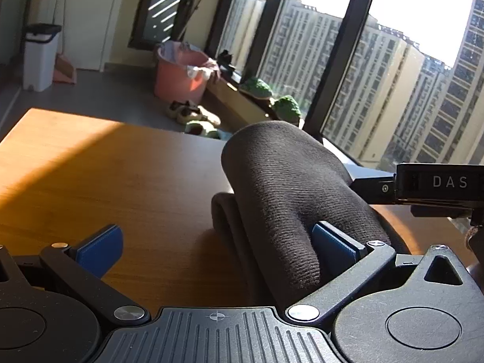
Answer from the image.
Of the pink bucket at (171, 91) and the white bin at (42, 37), the shallower in depth is the white bin.
The pink bucket at (171, 91) measures 0.4 metres across.
The pink bucket at (171, 91) lies at a distance from the white bin at (42, 37) of about 0.9 metres.
